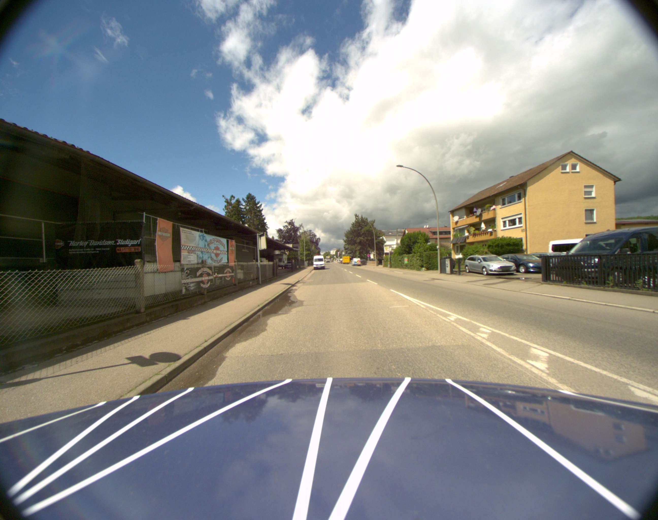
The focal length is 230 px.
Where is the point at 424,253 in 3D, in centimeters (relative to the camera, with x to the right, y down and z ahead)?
(1022, -97, 2521)

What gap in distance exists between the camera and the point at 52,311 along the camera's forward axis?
6881 mm

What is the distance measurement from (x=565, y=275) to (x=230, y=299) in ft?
48.4

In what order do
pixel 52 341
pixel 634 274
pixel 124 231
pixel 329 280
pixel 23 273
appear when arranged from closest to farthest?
pixel 52 341
pixel 124 231
pixel 23 273
pixel 634 274
pixel 329 280

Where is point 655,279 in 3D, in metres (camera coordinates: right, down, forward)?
(10.49, 0.56, 7.45)

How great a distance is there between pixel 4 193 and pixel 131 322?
7000mm

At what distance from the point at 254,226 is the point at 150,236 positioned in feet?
198

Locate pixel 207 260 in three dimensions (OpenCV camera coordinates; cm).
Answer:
(-566, -9, 1066)

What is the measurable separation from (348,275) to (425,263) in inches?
341

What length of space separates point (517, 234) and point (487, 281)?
17578mm

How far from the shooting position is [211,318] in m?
6.62

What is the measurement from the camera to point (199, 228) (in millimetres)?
17674

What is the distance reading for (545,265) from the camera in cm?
1093

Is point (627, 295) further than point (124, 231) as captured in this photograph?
Yes

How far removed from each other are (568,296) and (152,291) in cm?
1463

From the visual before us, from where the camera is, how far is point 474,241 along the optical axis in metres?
33.9

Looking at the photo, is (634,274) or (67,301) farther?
(634,274)

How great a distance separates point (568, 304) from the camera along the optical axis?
7.79 m

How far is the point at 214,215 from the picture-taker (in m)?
12.3

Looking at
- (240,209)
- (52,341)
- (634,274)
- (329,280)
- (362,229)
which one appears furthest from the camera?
(240,209)

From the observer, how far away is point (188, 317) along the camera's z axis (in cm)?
673

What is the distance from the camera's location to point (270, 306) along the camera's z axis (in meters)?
9.03

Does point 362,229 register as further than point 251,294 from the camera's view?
Yes
